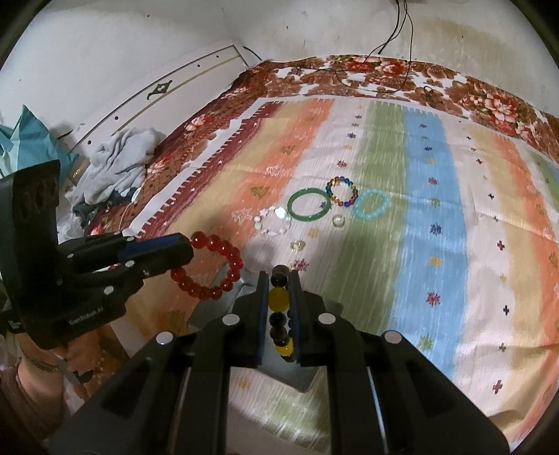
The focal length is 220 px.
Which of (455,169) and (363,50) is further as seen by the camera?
(363,50)

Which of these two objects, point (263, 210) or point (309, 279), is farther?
point (263, 210)

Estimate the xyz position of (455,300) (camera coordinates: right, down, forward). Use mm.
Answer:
(235, 98, 201)

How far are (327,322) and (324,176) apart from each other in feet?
1.169

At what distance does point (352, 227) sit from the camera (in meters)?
0.316

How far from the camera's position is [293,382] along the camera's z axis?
147 millimetres

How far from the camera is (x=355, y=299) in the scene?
25.0cm

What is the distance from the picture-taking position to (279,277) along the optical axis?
11.6 cm

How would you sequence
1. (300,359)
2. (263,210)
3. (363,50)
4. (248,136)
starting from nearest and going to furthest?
1. (300,359)
2. (263,210)
3. (248,136)
4. (363,50)

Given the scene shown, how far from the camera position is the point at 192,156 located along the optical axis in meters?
0.570

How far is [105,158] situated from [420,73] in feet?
4.052

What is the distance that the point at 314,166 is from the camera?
0.424 m

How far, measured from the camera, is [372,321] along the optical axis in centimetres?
22.5

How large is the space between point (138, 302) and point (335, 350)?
381mm

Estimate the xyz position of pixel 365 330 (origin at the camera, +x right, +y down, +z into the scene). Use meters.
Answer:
(0.103, 0.125, 0.220)

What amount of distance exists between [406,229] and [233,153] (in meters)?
0.445

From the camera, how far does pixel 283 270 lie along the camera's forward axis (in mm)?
121

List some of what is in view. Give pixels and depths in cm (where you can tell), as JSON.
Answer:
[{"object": "floral blanket", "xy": [384, 70], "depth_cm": 67.4}, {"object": "striped cloth", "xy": [434, 217], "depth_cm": 28.6}, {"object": "yellow-and-black bead bracelet", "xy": [277, 299]}, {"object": "turquoise bracelet", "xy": [371, 203]}, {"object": "grey box", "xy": [293, 374], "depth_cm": 15.1}, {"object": "pale bead bracelet", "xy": [274, 221]}]
